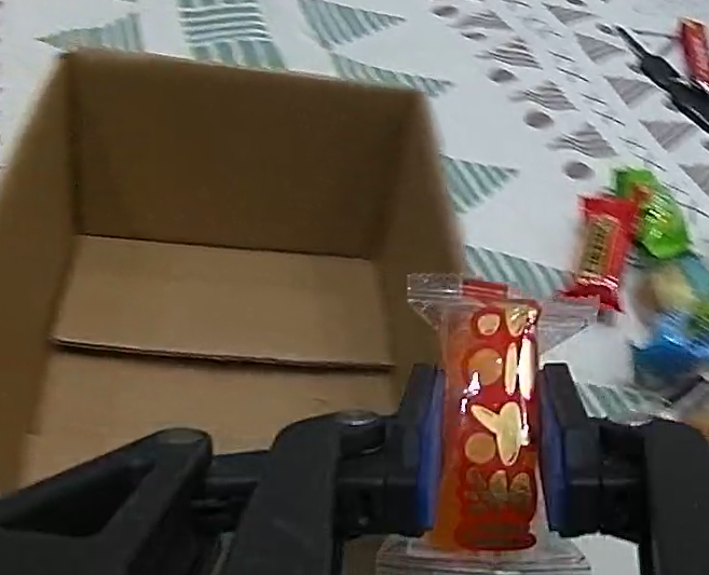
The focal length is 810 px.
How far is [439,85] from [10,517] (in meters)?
0.458

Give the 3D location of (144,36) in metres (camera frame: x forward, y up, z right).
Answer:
(0.499, 0.160, -0.143)

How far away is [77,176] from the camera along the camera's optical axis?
0.349 metres

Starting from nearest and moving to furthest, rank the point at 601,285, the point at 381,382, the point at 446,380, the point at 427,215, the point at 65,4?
the point at 446,380, the point at 427,215, the point at 381,382, the point at 601,285, the point at 65,4

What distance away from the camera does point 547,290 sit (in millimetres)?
397

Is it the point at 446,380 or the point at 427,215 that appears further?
the point at 427,215

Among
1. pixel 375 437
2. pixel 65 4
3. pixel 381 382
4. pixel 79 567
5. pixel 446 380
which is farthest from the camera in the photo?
pixel 65 4

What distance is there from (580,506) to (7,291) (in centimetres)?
22.0

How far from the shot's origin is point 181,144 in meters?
0.340

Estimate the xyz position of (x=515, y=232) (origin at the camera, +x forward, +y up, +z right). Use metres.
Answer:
(0.421, 0.029, 0.085)

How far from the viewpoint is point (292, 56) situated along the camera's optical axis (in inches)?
19.86

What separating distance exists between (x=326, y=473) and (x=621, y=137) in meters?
0.460

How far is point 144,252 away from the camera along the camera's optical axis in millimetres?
368

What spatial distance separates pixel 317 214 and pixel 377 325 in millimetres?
57

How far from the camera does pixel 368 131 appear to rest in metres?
0.338

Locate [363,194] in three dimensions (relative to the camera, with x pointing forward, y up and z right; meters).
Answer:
(0.360, 0.042, 0.004)

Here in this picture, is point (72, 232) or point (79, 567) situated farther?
point (72, 232)

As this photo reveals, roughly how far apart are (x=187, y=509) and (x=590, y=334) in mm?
318

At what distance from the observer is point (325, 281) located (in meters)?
0.373

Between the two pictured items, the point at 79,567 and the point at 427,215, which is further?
the point at 427,215

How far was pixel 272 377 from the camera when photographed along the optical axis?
33.3cm

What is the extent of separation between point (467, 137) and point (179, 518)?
1.347ft

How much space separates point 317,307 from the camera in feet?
1.186
